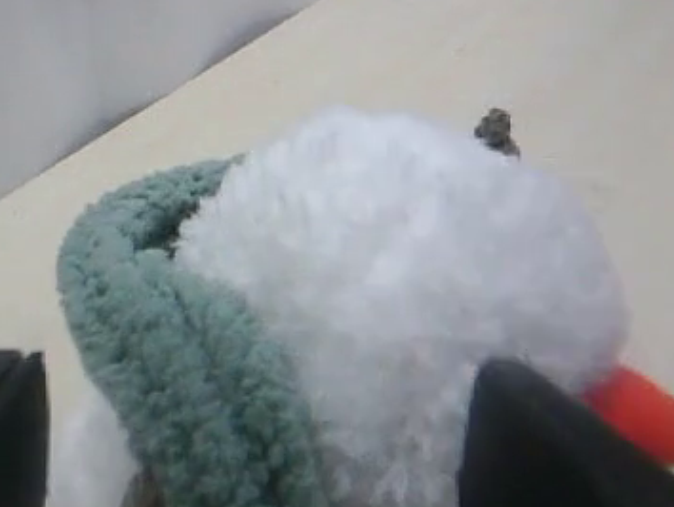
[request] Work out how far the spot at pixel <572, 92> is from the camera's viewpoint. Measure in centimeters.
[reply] Depth: 57.6 cm.
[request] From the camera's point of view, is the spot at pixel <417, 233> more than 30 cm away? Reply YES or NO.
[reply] NO
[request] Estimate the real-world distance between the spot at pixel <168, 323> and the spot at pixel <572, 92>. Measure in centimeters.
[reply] approx 45.6 cm
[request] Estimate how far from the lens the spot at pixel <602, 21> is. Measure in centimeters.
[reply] It's about 65.9 cm away.
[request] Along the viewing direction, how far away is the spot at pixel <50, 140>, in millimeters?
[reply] 580 mm from the camera.
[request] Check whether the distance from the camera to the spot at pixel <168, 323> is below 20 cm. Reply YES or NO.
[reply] YES
